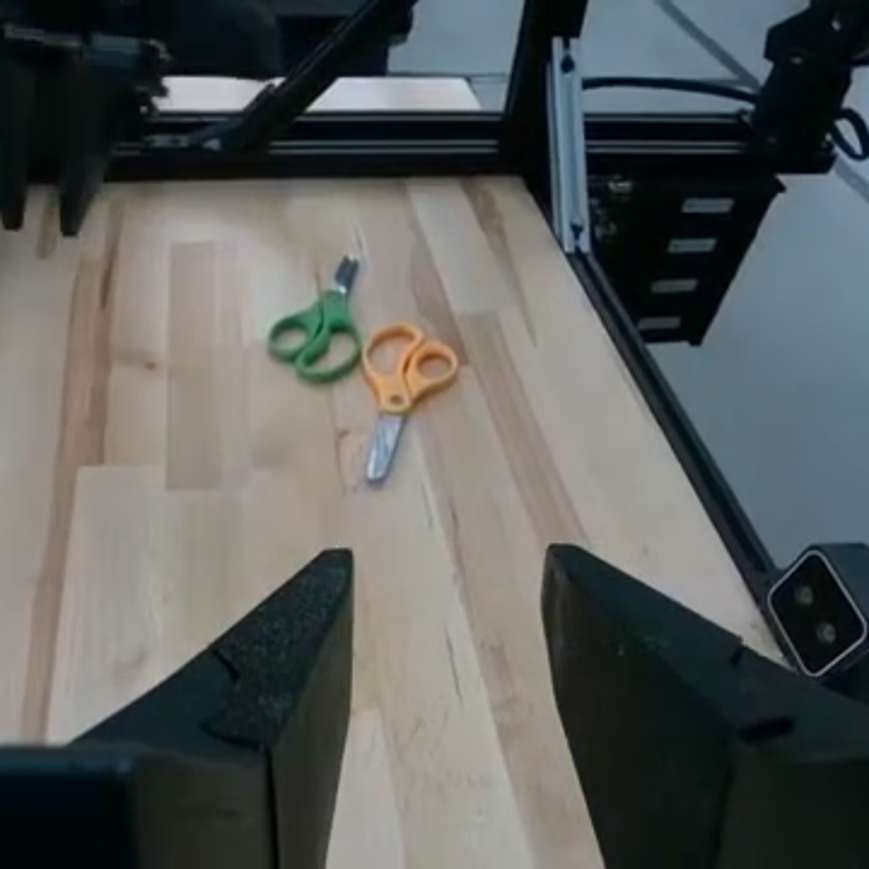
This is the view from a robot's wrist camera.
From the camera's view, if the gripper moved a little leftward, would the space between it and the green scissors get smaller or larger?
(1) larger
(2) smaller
2
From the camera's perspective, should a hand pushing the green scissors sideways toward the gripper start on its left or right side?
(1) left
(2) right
1
